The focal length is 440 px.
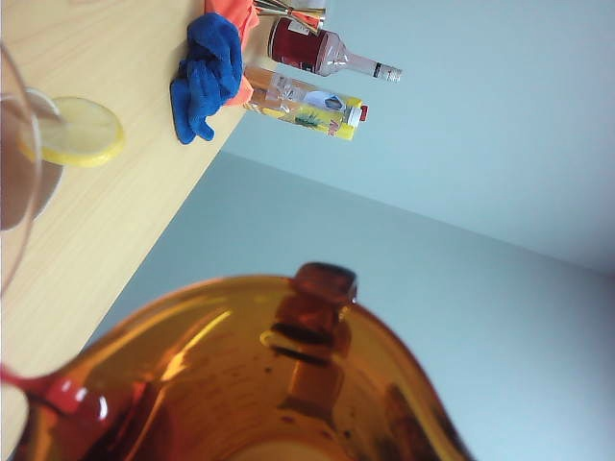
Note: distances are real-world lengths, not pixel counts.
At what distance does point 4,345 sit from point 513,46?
1851mm

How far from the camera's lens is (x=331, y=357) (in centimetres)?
8.2

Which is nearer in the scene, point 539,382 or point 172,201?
point 172,201

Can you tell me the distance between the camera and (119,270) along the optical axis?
1.924ft

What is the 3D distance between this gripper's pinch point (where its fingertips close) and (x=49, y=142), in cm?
20.4

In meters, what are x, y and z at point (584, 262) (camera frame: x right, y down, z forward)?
(1.474, 0.182, 2.384)

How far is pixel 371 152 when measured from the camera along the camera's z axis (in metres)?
2.24

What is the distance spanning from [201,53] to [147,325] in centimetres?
55.5

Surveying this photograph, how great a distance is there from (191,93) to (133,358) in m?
0.54

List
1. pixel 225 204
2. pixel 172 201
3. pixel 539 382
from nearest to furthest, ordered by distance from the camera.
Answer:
pixel 172 201
pixel 539 382
pixel 225 204

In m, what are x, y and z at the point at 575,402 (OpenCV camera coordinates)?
(1.138, 0.755, 1.903)

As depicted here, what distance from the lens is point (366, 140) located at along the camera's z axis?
2196mm

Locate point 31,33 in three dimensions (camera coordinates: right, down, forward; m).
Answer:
(-0.206, -0.143, 0.319)

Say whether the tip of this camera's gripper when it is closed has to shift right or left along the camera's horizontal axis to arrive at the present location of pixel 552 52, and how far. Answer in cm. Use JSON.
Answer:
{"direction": "right", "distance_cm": 91.8}

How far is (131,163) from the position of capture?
0.53m

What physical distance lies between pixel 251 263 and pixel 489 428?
1219 mm

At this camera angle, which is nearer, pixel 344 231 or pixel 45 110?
pixel 45 110

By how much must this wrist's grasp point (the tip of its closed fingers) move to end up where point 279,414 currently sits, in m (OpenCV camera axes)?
(0.001, 0.004, 0.002)

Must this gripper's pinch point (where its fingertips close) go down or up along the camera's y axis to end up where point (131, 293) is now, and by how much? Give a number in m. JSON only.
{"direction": "down", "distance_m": 0.232}

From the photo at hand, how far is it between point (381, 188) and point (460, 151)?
1.577ft

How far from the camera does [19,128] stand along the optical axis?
238 mm

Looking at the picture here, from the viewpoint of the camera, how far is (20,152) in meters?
0.24

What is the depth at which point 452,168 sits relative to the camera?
2.18 metres

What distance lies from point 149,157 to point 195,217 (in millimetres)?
1642

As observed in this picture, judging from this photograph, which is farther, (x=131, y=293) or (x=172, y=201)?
(x=131, y=293)

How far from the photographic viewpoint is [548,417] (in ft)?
6.04

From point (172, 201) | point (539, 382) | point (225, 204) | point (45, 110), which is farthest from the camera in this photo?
point (225, 204)
